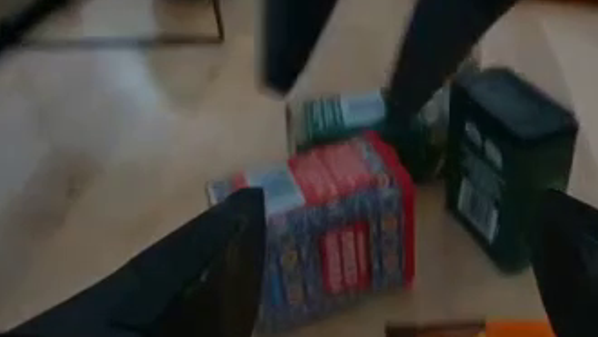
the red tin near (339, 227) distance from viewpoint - 9 inches
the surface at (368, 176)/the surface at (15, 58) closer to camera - the surface at (368, 176)
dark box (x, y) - (504, 162)
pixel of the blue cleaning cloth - not found
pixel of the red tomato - red tomato not found
